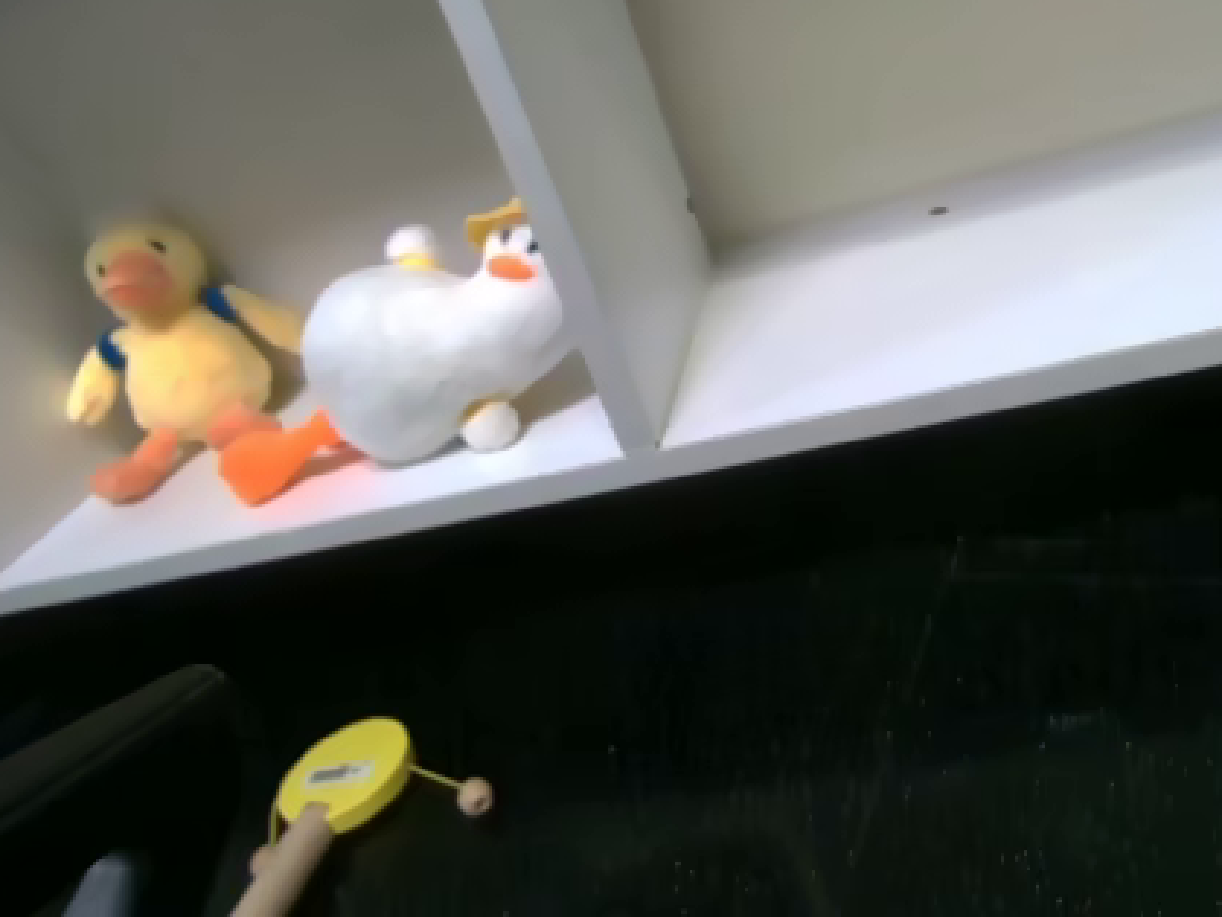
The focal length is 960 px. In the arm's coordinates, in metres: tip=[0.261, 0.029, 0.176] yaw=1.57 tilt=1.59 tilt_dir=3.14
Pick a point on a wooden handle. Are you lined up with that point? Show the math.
Wooden handle: at (309, 839)
Spot straight below the gripper: below the picture
Offset right in the picture ≈ -0.195 m
Offset up in the picture ≈ 0.141 m
Picture right, in the arm's axes = (cos(yaw), sin(yaw)) = (cos(1.57), sin(1.57)) = (0.001, 1.000)
Picture up, in the arm's axes = (-sin(yaw), cos(yaw)) = (-1.000, 0.001)
Move = offset right · picture right + offset up · picture up = -0.195 · (0.001, 1.000) + 0.141 · (-1.000, 0.001) = (-0.141, -0.195) m
Goal = tip + move = (0.261, 0.029) + (-0.141, -0.195) = (0.120, -0.166) m
Length of the move = √((-0.141)² + (-0.195)²) = 0.241 m
Lined up (within 0.02 m)? 0.241 ≥ 0.02, so no
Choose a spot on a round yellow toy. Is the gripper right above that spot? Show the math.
Round yellow toy: at (347, 775)
Spot straight below the gripper: below the picture
Offset right in the picture ≈ -0.194 m
Offset up in the picture ≈ 0.171 m
Picture right, in the arm's axes = (cos(yaw), sin(yaw)) = (cos(1.57), sin(1.57)) = (0.001, 1.000)
Picture up, in the arm's axes = (-sin(yaw), cos(yaw)) = (-1.000, 0.001)
Move = offset right · picture right + offset up · picture up = -0.194 · (0.001, 1.000) + 0.171 · (-1.000, 0.001) = (-0.171, -0.194) m
Goal = tip + move = (0.261, 0.029) + (-0.171, -0.194) = (0.090, -0.165) m
Length of the move = √((-0.171)² + (-0.194)²) = 0.259 m
Lined up (within 0.02 m)? 0.259 ≥ 0.02, so no
